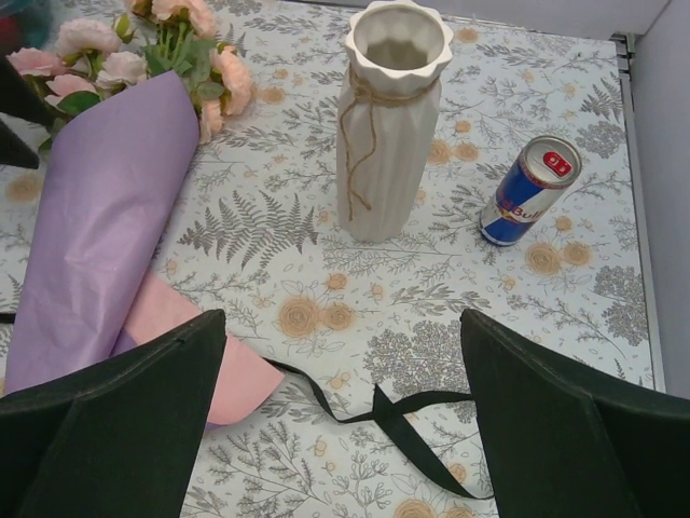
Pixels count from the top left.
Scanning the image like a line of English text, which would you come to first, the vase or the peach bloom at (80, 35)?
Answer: the peach bloom
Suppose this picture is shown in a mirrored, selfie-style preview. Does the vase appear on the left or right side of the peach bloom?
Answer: left
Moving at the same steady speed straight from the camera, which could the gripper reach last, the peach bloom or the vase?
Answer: the peach bloom
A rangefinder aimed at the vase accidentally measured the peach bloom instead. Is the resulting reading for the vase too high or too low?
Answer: too high
